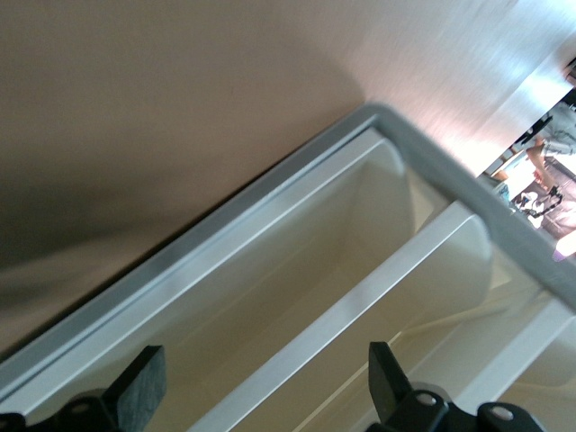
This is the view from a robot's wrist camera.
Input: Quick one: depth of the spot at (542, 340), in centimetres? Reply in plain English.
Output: The range from the camera to the spot at (542, 340) is 17.6 cm.
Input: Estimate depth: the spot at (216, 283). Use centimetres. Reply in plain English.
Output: The depth of the spot at (216, 283) is 20.5 cm.
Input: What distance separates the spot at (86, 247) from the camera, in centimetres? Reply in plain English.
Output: From where the picture was taken, the spot at (86, 247) is about 15.1 cm away.
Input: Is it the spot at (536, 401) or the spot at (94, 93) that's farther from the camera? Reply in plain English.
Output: Measured from the camera, the farther of the spot at (536, 401) and the spot at (94, 93) is the spot at (536, 401).
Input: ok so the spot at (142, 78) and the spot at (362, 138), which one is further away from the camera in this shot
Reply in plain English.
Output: Seen from the camera, of the spot at (142, 78) and the spot at (362, 138) the further one is the spot at (362, 138).
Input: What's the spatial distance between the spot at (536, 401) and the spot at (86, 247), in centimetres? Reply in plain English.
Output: The segment joining the spot at (536, 401) and the spot at (86, 247) has a length of 31.4 cm.
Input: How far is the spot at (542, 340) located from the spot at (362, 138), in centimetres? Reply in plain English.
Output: In the real scene, the spot at (542, 340) and the spot at (362, 138) are separated by 14.2 cm, point to point.
